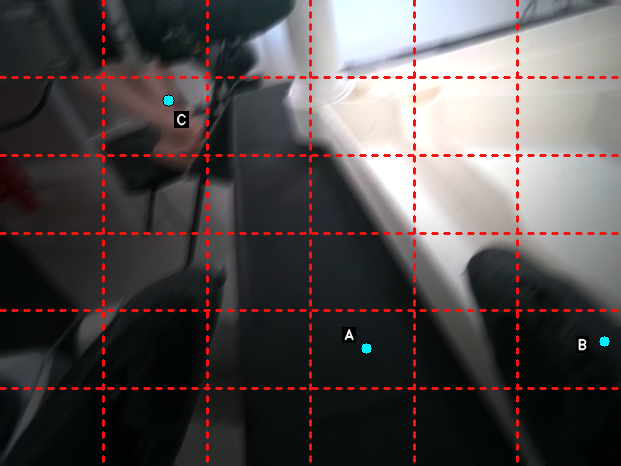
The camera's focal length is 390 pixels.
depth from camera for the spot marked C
roughly 914mm
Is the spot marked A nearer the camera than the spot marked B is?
nope
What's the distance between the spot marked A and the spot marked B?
roughly 128mm
